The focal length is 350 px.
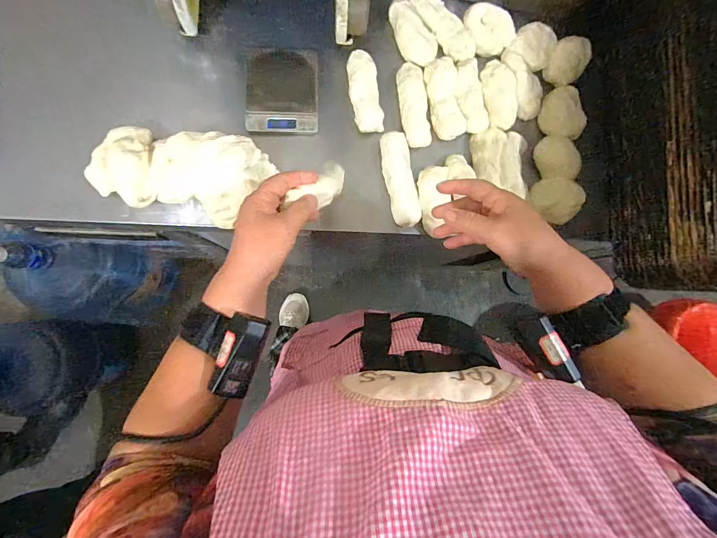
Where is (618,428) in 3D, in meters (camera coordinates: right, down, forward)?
(0.167, 0.102, 0.228)

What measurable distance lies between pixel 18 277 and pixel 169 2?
0.826m

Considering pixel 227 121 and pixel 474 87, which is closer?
pixel 474 87

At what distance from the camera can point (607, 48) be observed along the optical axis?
1.737 feet

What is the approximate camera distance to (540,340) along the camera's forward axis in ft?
1.104

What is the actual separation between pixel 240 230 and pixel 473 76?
0.430 m

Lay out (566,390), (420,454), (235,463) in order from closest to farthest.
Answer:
(420,454), (235,463), (566,390)

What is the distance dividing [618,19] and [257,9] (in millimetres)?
529

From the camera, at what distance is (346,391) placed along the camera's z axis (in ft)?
0.840

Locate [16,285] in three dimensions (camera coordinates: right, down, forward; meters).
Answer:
(-0.874, 0.043, 0.908)

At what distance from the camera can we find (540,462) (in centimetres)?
20.2

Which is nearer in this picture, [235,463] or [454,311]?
[235,463]

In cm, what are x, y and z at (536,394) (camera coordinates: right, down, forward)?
(12.6, 8.8, 25.0)

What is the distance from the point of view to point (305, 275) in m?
1.331

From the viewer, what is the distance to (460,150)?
54.4 centimetres

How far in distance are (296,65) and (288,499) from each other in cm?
54.8

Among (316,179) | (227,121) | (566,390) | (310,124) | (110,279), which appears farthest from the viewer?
(110,279)

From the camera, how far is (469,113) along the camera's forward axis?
536 mm

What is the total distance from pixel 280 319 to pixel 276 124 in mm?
833

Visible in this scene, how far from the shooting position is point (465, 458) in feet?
0.685

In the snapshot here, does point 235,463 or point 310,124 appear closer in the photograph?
point 235,463

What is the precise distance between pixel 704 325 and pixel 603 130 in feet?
3.475

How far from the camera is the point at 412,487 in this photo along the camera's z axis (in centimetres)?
19.2
